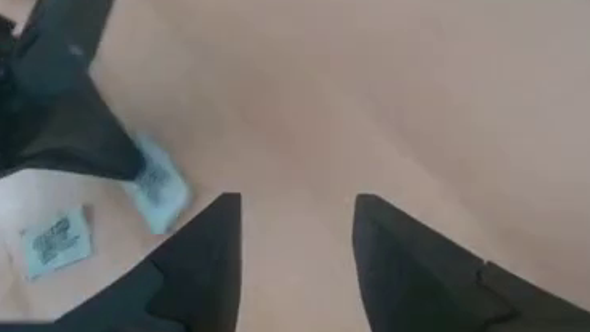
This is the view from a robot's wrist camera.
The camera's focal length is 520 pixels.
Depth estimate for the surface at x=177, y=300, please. 62 millimetres
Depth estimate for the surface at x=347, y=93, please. 243 millimetres
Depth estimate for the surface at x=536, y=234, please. 201 millimetres
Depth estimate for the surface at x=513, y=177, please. 207 millimetres
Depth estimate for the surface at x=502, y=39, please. 216 millimetres
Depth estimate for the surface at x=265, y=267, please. 249 millimetres
